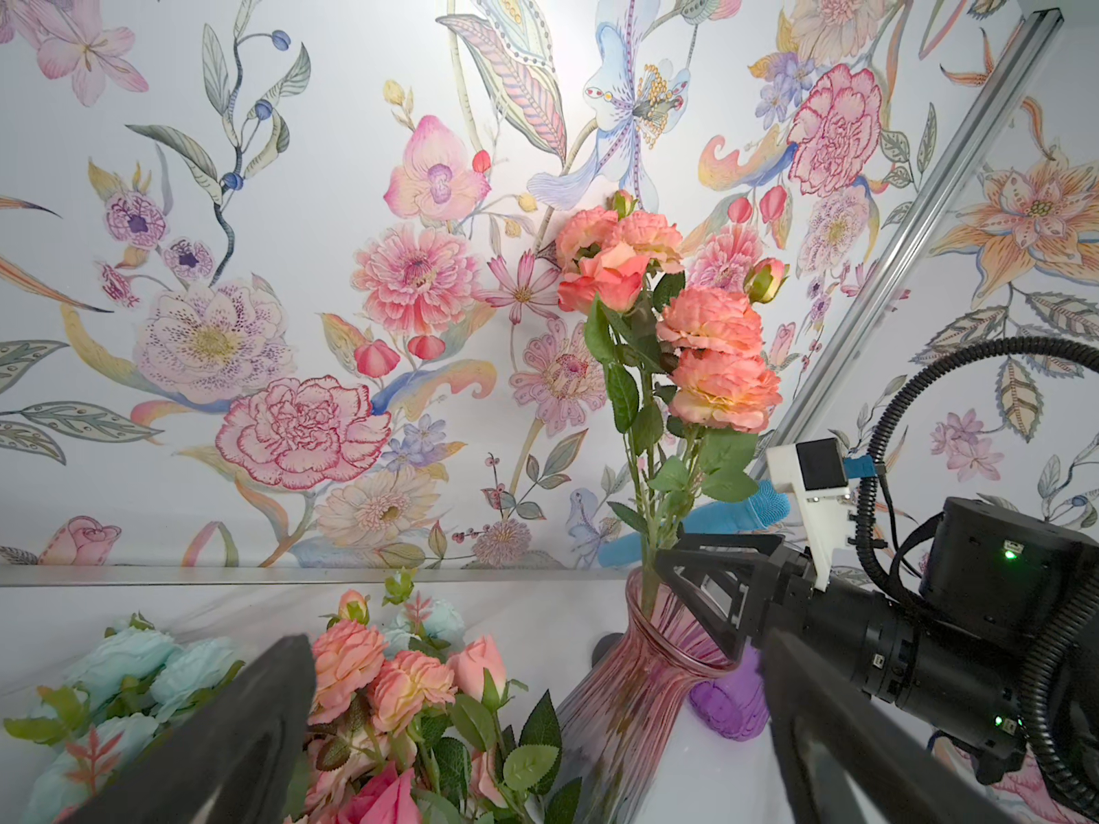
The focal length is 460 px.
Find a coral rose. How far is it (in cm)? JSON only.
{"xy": [712, 318], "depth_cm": 31.7}
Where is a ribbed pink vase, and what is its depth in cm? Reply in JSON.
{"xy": [621, 711], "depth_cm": 37.2}
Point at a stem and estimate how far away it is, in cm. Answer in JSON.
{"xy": [460, 81], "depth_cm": 40.5}
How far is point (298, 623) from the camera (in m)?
0.465
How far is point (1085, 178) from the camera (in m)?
0.594
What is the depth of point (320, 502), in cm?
52.3
